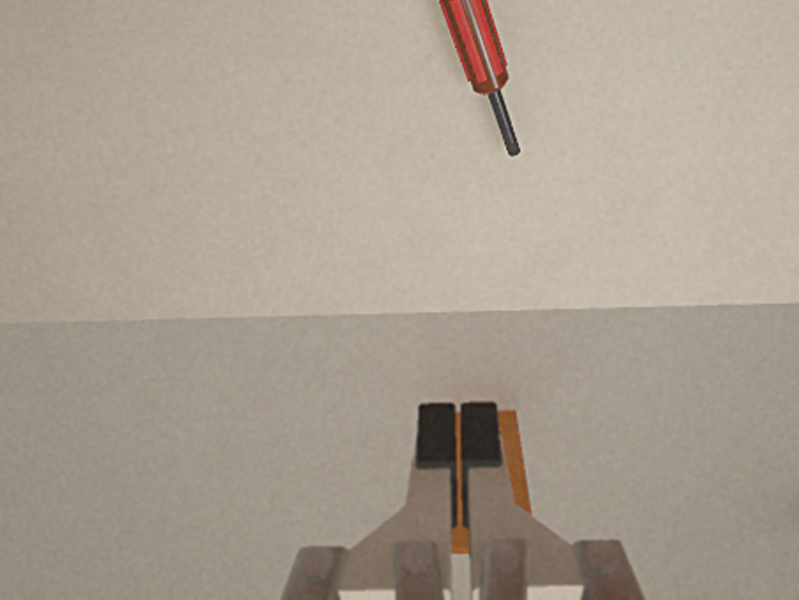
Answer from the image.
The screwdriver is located 272 millimetres from the end effector's fingertips.
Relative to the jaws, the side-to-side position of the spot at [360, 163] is 64 millimetres left.
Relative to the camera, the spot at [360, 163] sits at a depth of 401 millimetres.
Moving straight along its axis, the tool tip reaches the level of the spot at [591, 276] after 299 millimetres.
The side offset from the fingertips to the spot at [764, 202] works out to 236 millimetres right.
